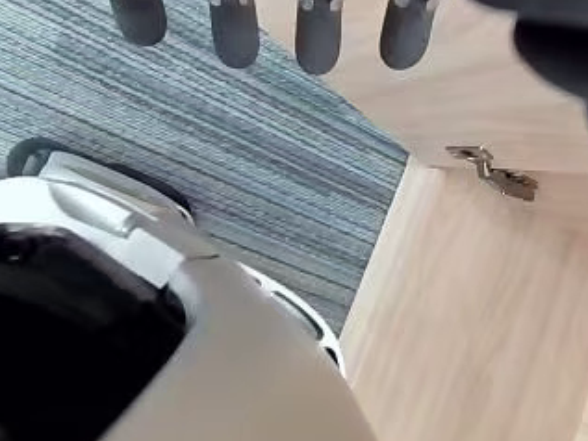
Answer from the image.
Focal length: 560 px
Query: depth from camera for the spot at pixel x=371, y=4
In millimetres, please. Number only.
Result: 416
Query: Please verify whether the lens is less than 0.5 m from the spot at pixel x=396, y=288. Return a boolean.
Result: False
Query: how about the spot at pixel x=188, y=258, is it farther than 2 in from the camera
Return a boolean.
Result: True
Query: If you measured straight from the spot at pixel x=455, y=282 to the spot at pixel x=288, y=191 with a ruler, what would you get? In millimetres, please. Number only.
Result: 233
